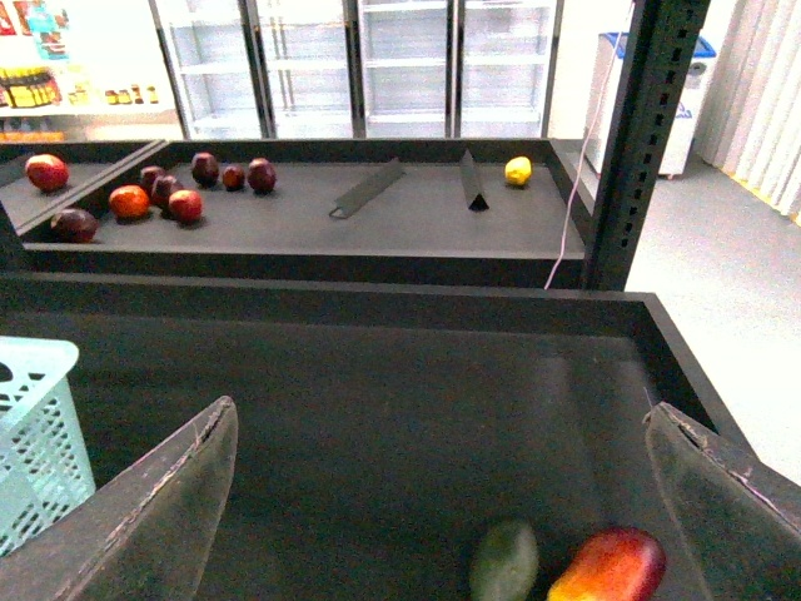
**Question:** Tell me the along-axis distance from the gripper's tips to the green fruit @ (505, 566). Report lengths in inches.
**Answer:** About 7.3 inches along the axis.

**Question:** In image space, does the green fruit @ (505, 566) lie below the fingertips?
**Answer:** Yes.

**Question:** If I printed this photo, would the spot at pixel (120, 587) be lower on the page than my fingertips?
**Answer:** Yes.

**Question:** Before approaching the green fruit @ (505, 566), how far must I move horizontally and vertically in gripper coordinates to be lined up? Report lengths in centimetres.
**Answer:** You'd move 8.3 centimetres to the right and 34.4 centimetres down.

